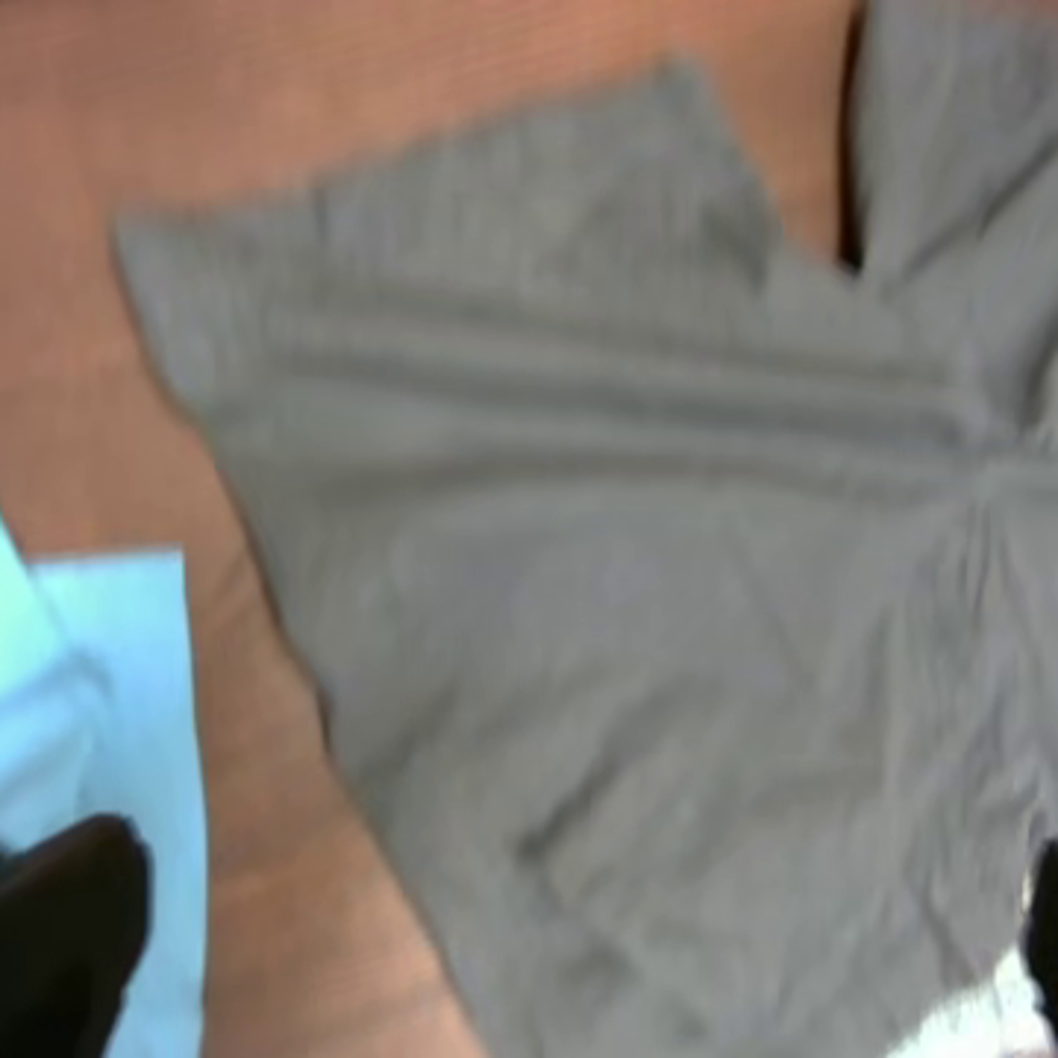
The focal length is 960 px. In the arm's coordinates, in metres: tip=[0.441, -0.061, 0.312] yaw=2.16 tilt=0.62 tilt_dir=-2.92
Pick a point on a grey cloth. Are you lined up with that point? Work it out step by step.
Grey cloth: at (815, 574)
Where the gripper would land if lowered straight down: (403, 697)
Offset right in the image ≈ 0.191 m
Offset up in the image ≈ 0.057 m
Image right, in the arm's axes = (cos(yaw), sin(yaw)) = (cos(2.16), sin(2.16)) = (-0.556, 0.831)
Image up, in the arm's axes = (-sin(yaw), cos(yaw)) = (-0.831, -0.556)
Move = offset right × image right + offset up × image up = 0.191 × (-0.556, 0.831) + 0.057 × (-0.831, -0.556) = (-0.154, 0.127) m
Target = tip + move = (0.441, -0.061) + (-0.154, 0.127) = (0.287, 0.066) m
Distance to move = √((-0.154)² + 0.127²) = 0.200 m
Lined up (within 0.02 m)? 0.200 ≥ 0.02, so no
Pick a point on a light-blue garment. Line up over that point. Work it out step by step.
Light-blue garment: at (24, 659)
Where the gripper would land if lowered straight down: (403, 697)
Offset right in the image ≈ -0.144 m
Offset up in the image ≈ 0.016 m
Image right, in the arm's axes = (cos(yaw), sin(yaw)) = (cos(2.16), sin(2.16)) = (-0.556, 0.831)
Image up, in the arm's axes = (-sin(yaw), cos(yaw)) = (-0.831, -0.556)
Move = offset right × image right + offset up × image up = -0.144 × (-0.556, 0.831) + 0.016 × (-0.831, -0.556) = (0.067, -0.129) m
Target = tip + move = (0.441, -0.061) + (0.067, -0.129) = (0.508, -0.190) m
Distance to move = √(0.067² + (-0.129)²) = 0.145 m
Lined up to begin with (within 0.02 m)? 0.145 ≥ 0.02, so no
